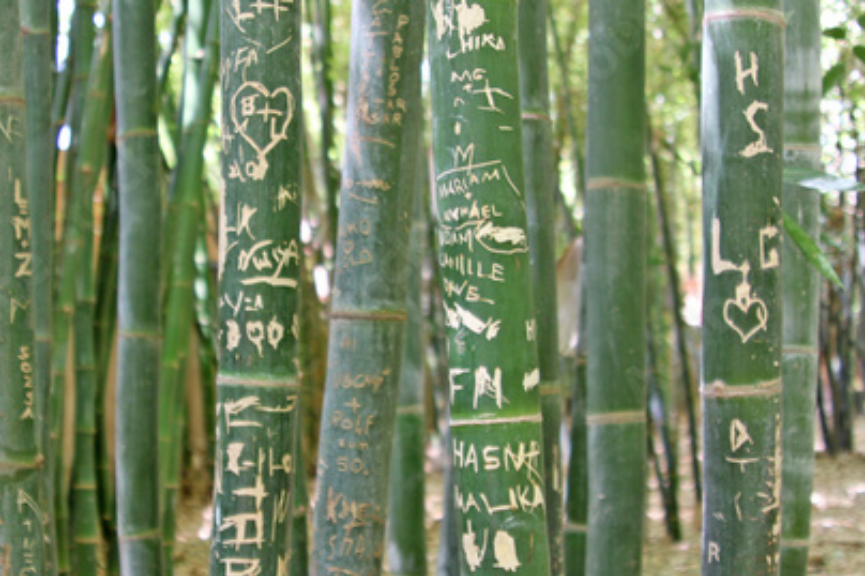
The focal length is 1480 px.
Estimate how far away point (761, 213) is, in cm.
129.9
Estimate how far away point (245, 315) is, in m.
1.203
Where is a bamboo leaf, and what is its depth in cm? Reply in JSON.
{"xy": [810, 251], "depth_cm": 151.3}
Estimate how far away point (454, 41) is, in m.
1.182
